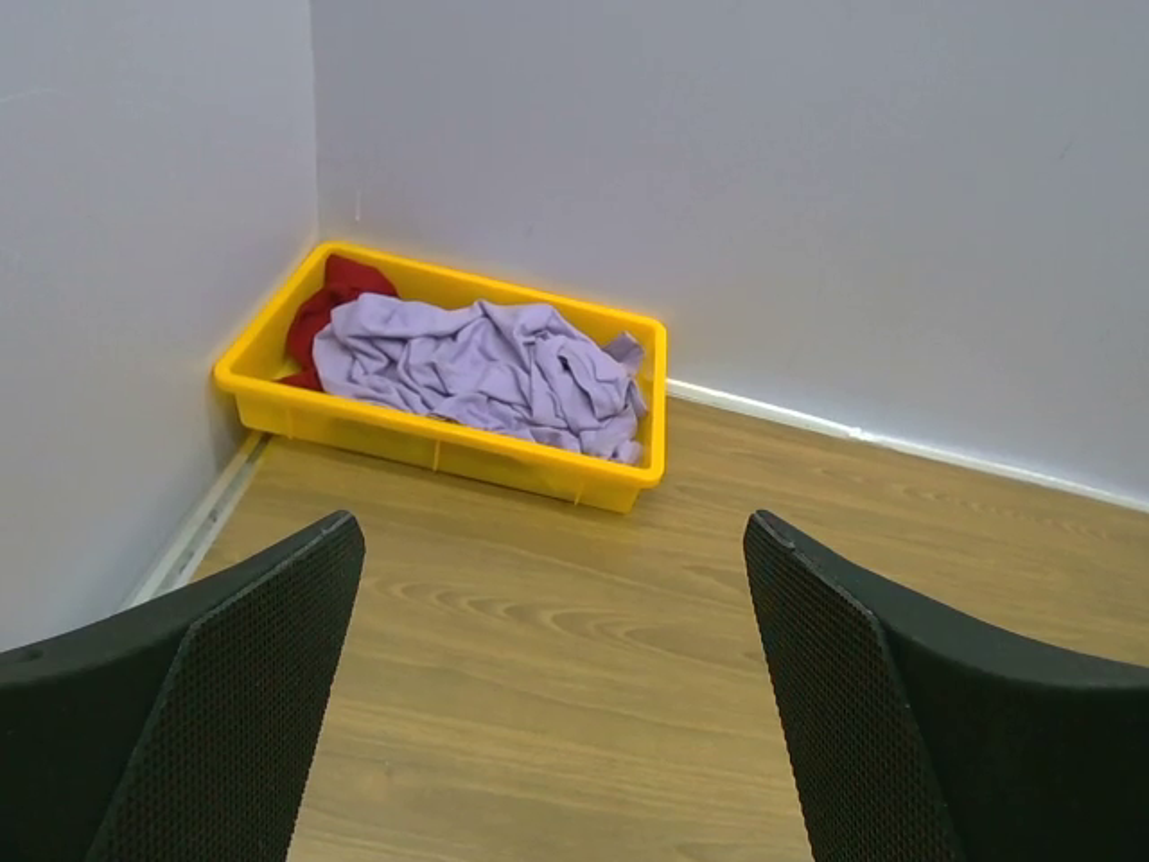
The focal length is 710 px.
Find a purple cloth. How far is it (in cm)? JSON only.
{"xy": [508, 369], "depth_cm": 65.3}
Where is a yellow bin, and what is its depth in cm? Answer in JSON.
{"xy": [277, 408], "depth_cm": 57.1}
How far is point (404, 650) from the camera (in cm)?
48.4
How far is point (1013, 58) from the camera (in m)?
0.553
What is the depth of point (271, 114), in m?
0.569
